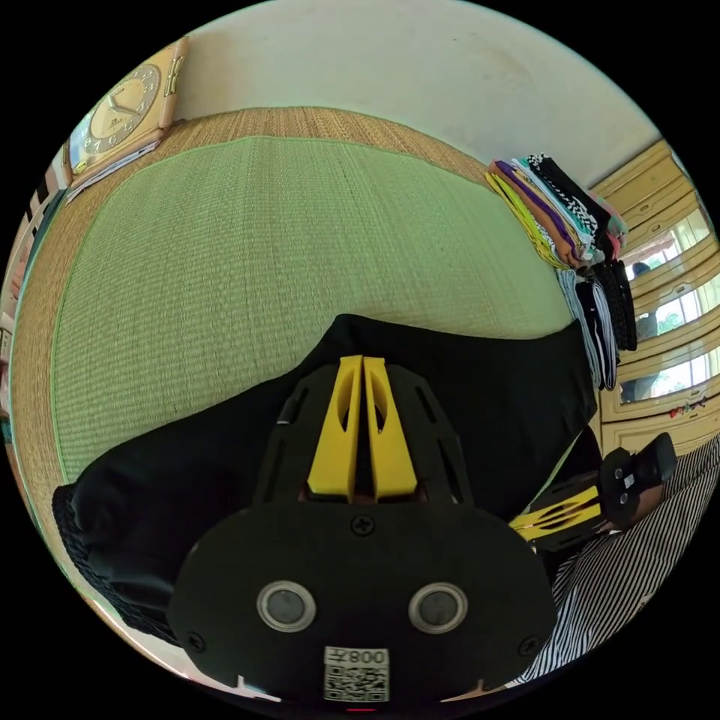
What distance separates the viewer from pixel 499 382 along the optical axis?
250 millimetres

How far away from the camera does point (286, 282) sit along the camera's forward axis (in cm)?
20.4

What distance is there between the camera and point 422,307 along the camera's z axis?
250 millimetres

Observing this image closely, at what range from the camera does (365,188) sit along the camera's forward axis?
0.884 feet

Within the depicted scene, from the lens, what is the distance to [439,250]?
284mm

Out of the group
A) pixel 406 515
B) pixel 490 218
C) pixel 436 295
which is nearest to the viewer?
pixel 406 515

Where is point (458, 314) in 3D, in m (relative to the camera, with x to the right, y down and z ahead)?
(0.132, -0.071, 0.265)

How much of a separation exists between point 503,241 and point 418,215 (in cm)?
25.4

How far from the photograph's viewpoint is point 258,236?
20.2 centimetres

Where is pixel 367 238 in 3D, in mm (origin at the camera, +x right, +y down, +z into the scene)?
(8, -167, 247)

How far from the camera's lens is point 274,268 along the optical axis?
0.202 m

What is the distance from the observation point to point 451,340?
0.773 feet

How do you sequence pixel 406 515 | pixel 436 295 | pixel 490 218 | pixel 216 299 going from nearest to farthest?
pixel 406 515 < pixel 216 299 < pixel 436 295 < pixel 490 218

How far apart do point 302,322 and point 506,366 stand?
0.907 ft

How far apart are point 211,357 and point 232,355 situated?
21 millimetres

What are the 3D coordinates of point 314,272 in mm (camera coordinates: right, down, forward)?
(-51, -103, 216)

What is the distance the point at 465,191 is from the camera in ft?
1.248

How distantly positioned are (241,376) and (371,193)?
327 mm

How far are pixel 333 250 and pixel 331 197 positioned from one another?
107 mm

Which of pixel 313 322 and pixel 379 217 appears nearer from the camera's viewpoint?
pixel 313 322

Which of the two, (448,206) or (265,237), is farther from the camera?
(448,206)

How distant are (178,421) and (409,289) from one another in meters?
0.285

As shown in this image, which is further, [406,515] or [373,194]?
[373,194]
